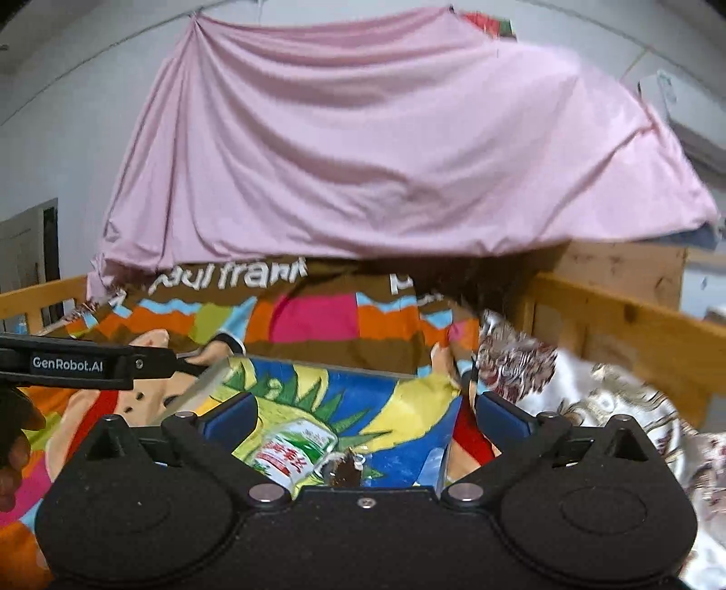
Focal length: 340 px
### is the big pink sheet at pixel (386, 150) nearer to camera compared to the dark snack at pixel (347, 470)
No

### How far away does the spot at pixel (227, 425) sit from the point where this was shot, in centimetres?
Estimated at 10.2 cm.

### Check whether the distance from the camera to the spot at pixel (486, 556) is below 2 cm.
No

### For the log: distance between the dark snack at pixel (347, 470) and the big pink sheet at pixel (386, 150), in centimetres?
About 56.2 cm, straight-line.

